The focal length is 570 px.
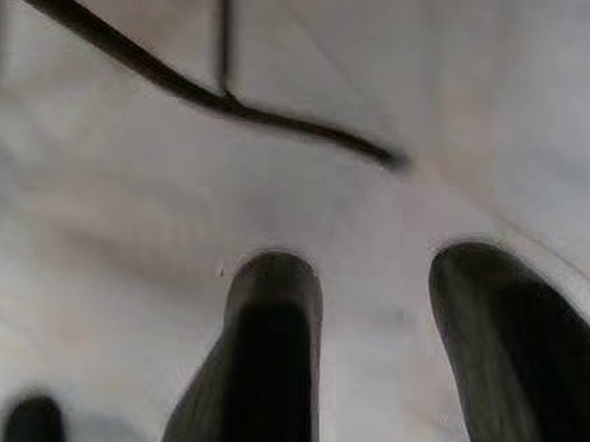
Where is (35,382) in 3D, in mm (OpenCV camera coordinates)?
(-289, 181, 630)

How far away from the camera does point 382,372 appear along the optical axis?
631 mm

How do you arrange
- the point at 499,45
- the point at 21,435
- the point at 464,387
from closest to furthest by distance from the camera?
the point at 464,387, the point at 21,435, the point at 499,45

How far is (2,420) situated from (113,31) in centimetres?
44.7

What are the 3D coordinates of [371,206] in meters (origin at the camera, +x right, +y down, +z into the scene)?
(0.094, -0.017, 0.683)

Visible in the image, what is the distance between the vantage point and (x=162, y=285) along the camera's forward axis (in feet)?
2.13

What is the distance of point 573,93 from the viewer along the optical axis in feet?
2.57

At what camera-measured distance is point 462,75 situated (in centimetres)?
79.4

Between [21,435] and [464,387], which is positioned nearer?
[464,387]

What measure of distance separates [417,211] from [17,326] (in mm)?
485

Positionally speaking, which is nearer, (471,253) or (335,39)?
(471,253)

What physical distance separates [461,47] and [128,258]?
0.54 metres

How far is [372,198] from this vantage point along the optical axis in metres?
0.69

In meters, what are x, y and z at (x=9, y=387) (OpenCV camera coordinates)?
(-0.318, 0.187, 0.629)

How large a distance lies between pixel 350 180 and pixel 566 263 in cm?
28.1

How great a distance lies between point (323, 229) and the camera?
0.67 m

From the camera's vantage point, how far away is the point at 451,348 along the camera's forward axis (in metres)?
0.09

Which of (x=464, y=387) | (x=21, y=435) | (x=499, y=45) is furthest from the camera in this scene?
(x=499, y=45)

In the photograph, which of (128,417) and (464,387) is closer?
(464,387)

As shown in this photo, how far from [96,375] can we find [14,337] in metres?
0.10

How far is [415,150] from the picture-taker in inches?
29.00

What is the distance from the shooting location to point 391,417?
62.4 cm

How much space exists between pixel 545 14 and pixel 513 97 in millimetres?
143
